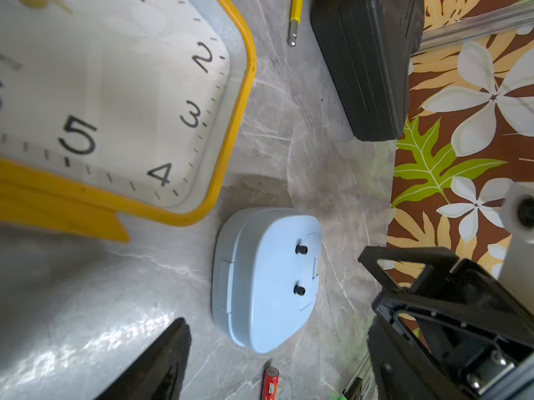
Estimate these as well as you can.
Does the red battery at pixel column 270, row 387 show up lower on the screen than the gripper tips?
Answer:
yes
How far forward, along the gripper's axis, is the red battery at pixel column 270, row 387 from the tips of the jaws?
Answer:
5.4 cm
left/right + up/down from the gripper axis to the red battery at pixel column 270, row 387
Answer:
0.8 cm to the left, 15.1 cm down
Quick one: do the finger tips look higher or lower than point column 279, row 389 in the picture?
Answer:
higher
